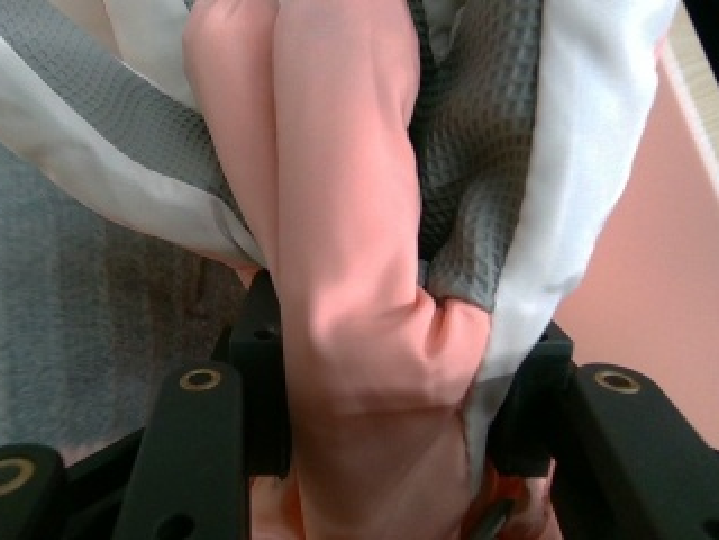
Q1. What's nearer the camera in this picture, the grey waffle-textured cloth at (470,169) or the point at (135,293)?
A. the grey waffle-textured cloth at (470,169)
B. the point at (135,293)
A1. A

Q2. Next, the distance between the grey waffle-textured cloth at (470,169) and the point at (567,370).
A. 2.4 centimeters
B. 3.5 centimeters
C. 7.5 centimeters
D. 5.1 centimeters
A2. B

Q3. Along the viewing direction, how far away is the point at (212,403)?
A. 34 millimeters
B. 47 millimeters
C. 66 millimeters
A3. C

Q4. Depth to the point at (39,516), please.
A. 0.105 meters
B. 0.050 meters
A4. B

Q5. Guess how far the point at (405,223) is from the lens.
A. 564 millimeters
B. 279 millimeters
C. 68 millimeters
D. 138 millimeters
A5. C

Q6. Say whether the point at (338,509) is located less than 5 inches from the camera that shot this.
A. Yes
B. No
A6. A

